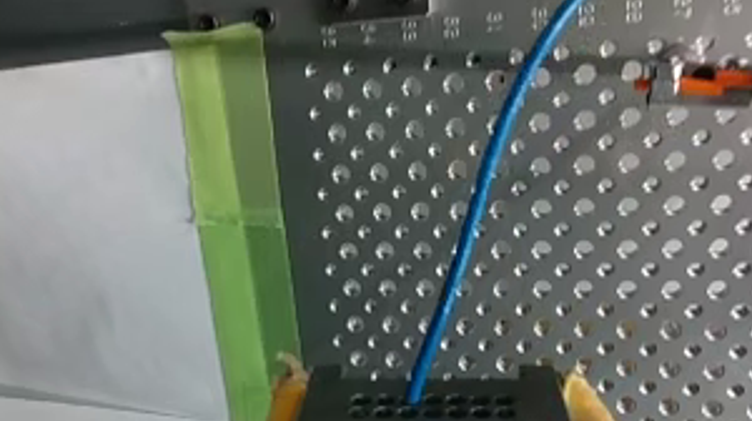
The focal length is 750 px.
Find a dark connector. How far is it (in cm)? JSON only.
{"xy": [432, 414], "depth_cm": 11.4}
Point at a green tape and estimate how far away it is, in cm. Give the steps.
Pixel: (241, 231)
Edges: (213, 31), (268, 391)
Size in the image = sqrt((268 - 213)^2 + (391 - 31)^2) = 364 px
Physical size ≈ 19.2 cm
Distance = focal length * physical size / size in the image = 750 * 19.2 / 364 = 39.6 cm
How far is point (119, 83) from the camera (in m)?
0.394
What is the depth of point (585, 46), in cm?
33.4
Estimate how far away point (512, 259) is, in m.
0.370
